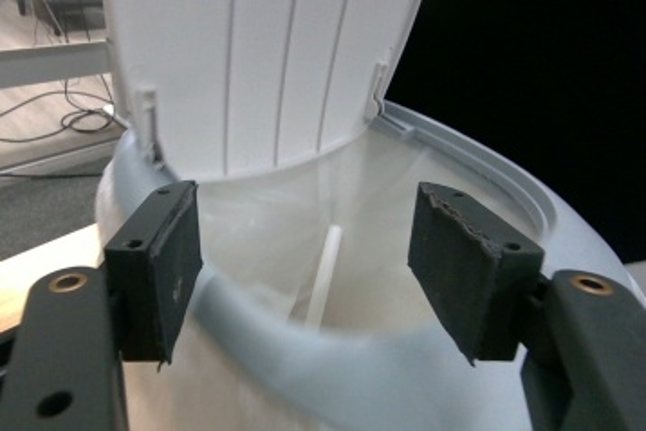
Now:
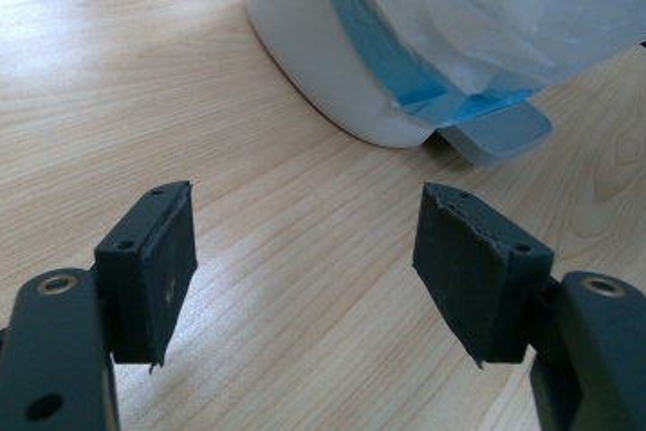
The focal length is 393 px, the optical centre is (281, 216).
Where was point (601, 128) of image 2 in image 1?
out of view
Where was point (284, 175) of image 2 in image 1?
out of view
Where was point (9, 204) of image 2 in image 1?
out of view
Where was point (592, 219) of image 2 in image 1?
out of view
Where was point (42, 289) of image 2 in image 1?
on the gripper
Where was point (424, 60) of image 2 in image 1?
out of view
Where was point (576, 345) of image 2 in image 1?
on the gripper
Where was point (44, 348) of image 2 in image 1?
on the gripper
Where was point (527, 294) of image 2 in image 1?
on the gripper
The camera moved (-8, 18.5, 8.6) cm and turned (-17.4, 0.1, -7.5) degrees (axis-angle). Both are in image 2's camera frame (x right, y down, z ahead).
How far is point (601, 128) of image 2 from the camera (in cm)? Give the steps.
In image 1: out of view, so can't triangulate
Depth ≈ 29.7 cm
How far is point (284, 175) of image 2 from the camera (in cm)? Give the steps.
In image 1: out of view, so can't triangulate
Depth ≈ 19.9 cm
